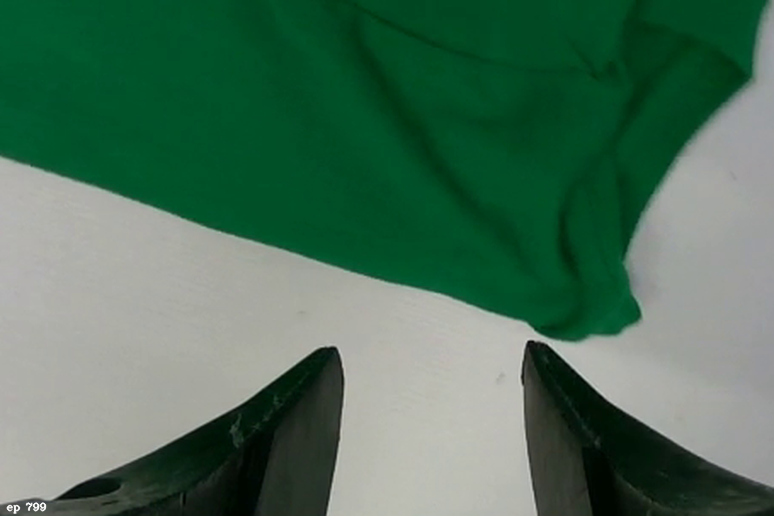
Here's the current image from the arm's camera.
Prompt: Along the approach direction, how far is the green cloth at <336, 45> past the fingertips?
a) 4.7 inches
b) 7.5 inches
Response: a

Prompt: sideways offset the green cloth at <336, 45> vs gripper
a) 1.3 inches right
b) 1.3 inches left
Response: b

